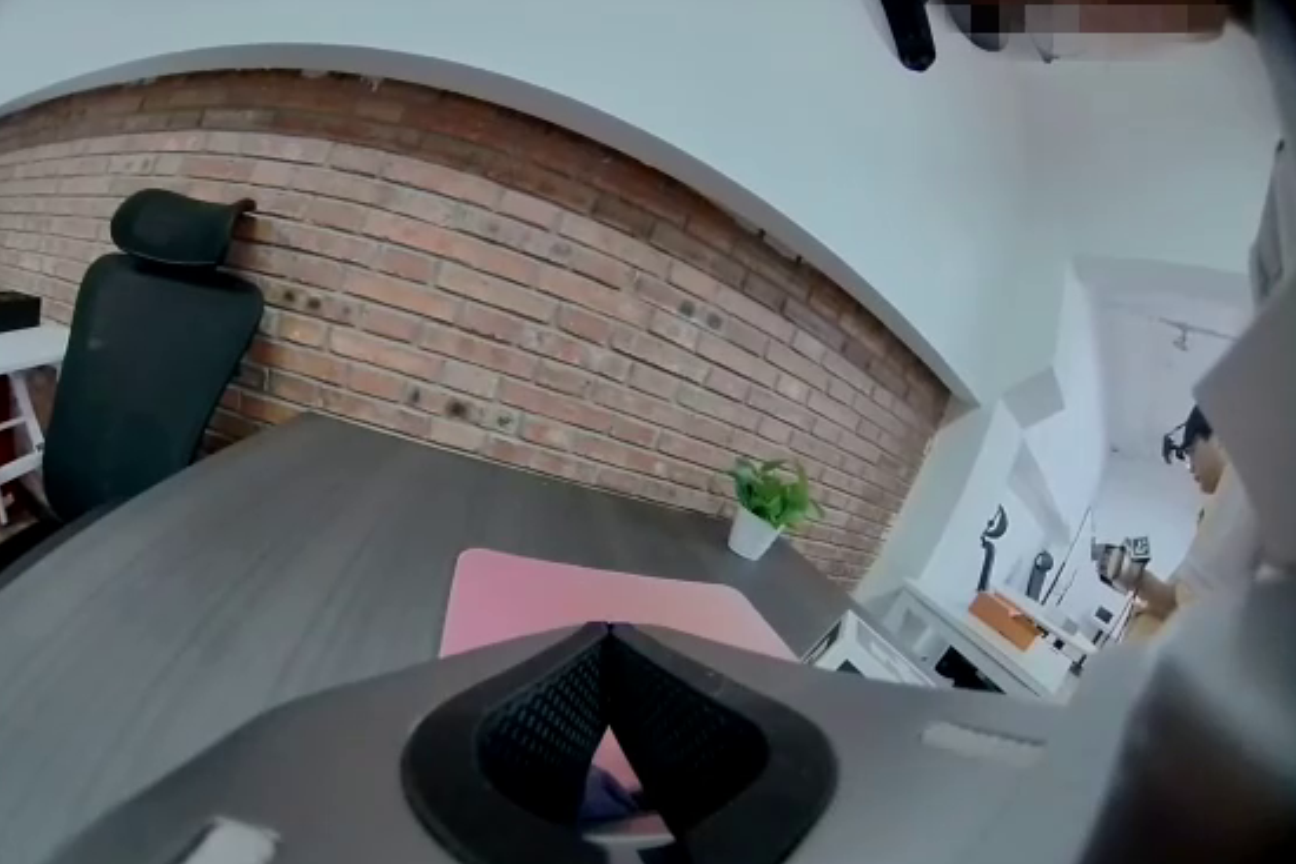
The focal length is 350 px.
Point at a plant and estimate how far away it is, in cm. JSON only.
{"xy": [771, 493], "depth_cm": 71.0}
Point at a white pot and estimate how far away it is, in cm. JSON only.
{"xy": [750, 540], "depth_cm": 71.1}
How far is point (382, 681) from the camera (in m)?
0.066
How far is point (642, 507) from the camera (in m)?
0.790
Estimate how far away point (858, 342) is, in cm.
85.5
